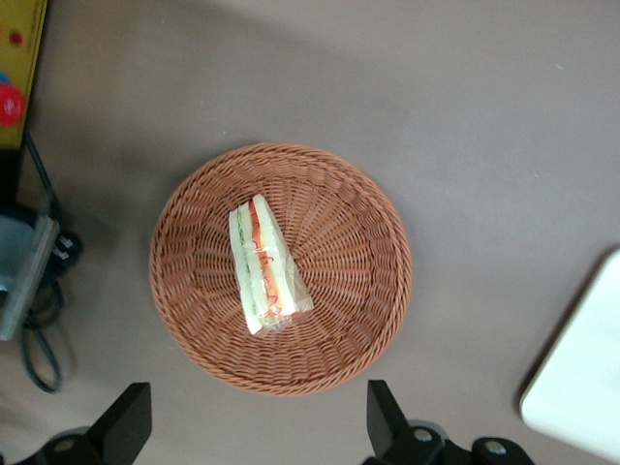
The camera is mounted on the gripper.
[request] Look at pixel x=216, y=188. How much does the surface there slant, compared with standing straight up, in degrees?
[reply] roughly 30°
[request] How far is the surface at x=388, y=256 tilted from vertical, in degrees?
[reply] roughly 26°
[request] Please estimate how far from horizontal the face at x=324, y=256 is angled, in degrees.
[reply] roughly 4°
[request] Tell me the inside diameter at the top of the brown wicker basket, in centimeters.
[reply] roughly 27.3 centimeters
